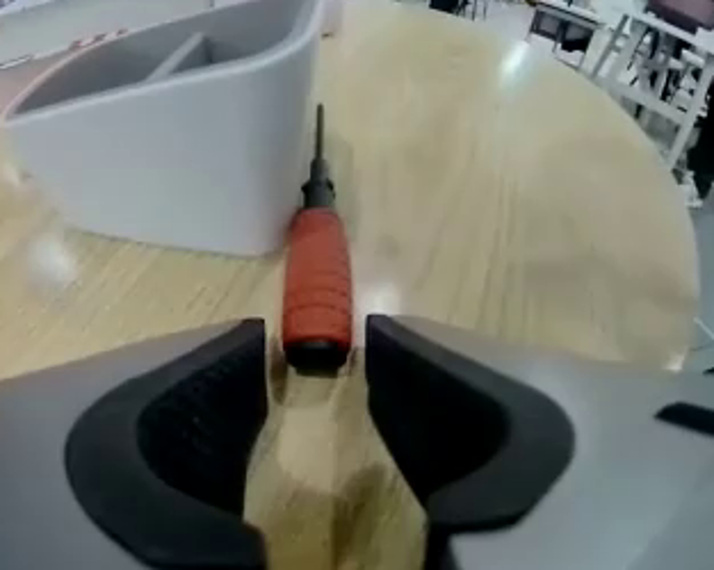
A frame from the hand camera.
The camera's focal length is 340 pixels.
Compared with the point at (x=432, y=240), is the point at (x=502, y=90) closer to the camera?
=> No.
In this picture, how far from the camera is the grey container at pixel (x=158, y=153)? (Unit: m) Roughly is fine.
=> 0.08
